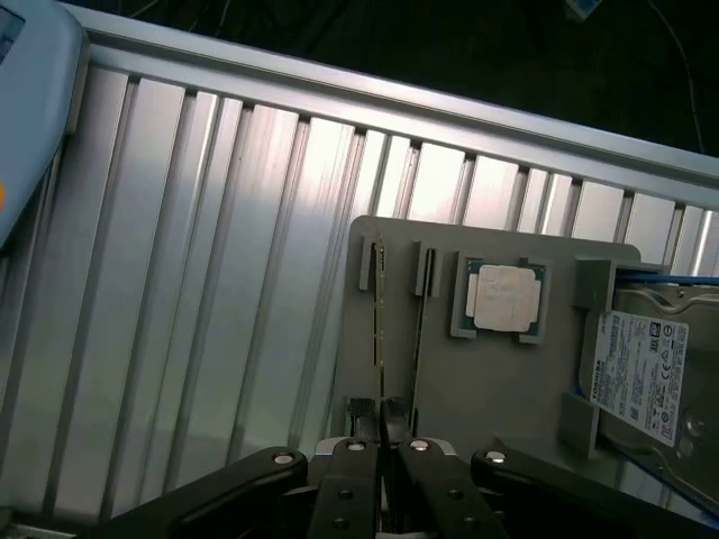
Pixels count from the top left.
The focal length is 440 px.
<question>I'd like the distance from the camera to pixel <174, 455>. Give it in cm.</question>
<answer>Roughly 31.0 cm.</answer>
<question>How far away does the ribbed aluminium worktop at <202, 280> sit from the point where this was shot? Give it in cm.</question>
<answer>It's 30.8 cm away.</answer>
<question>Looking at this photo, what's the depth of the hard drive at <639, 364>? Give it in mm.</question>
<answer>244 mm or so.</answer>
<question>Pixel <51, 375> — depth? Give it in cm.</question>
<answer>Estimated at 30.4 cm.</answer>
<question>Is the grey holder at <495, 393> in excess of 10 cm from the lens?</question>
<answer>Yes</answer>
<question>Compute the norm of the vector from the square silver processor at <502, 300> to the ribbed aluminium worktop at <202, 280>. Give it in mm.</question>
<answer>Looks like 205 mm.</answer>
